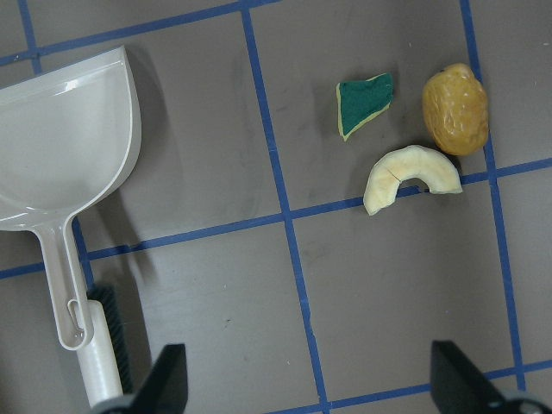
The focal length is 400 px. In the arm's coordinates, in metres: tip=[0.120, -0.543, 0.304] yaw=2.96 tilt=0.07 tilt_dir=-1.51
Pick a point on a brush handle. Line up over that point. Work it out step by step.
Brush handle: pixel (97, 357)
Spot straight below the gripper: (294, 247)
Gap right in the picture ~ -0.213 m
Gap up in the picture ~ -0.105 m
Picture right, in the arm's axes = (cos(yaw), sin(yaw)) = (cos(2.96), sin(2.96)) = (-0.984, 0.181)
Picture up, in the arm's axes = (-sin(yaw), cos(yaw)) = (-0.181, -0.984)
Move = gap right * picture right + gap up * picture up = -0.213 * (-0.984, 0.181) + (-0.105) * (-0.181, -0.984) = (0.229, 0.065) m
Goal = tip + move = (0.120, -0.543) + (0.229, 0.065) = (0.349, -0.478) m
Distance to move = sqrt(0.229**2 + 0.065**2) = 0.238 m
Lined up before the move (within 0.02 m)? 0.238 >= 0.02, so no
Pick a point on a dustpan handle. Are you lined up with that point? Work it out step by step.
Dustpan handle: pixel (64, 271)
Spot straight below the gripper: (294, 247)
Gap right in the picture ~ -0.231 m
Gap up in the picture ~ -0.009 m
Picture right, in the arm's axes = (cos(yaw), sin(yaw)) = (cos(2.96), sin(2.96)) = (-0.984, 0.181)
Picture up, in the arm's axes = (-sin(yaw), cos(yaw)) = (-0.181, -0.984)
Move = gap right * picture right + gap up * picture up = -0.231 * (-0.984, 0.181) + (-0.009) * (-0.181, -0.984) = (0.229, -0.033) m
Goal = tip + move = (0.120, -0.543) + (0.229, -0.033) = (0.349, -0.576) m
Distance to move = sqrt(0.229**2 + (-0.033)**2) = 0.231 m
Lined up (within 0.02 m)? 0.231 >= 0.02, so no
